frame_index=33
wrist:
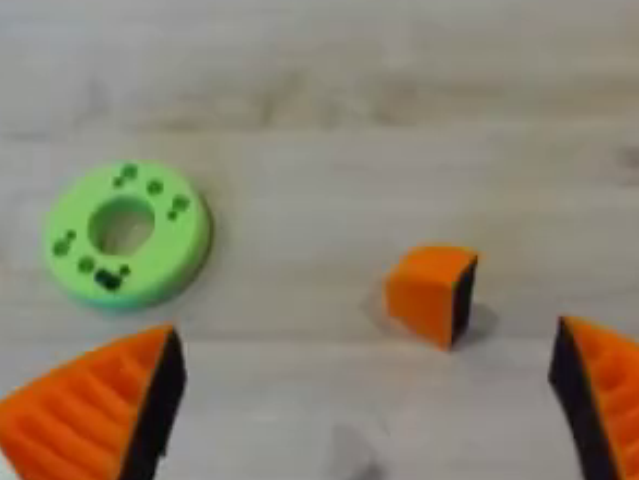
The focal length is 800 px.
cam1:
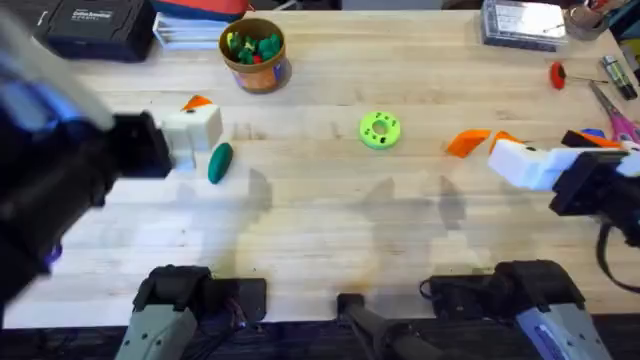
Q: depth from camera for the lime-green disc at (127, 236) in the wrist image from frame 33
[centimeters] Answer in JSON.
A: {"estimate_cm": 45.7}
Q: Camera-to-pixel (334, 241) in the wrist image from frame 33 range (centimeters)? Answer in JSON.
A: {"estimate_cm": 44.9}
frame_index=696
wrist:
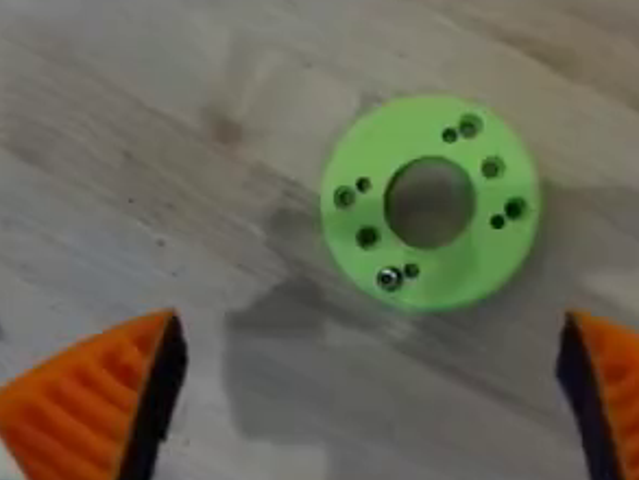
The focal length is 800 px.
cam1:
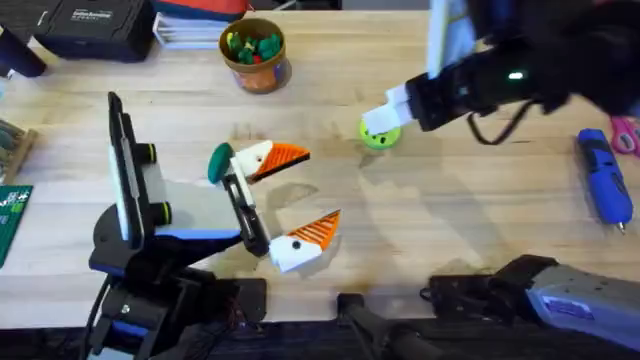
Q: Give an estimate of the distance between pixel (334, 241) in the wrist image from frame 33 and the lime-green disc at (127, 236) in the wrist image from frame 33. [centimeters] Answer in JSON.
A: {"estimate_cm": 11.7}
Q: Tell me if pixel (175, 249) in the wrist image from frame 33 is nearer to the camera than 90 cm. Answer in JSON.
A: {"estimate": true}
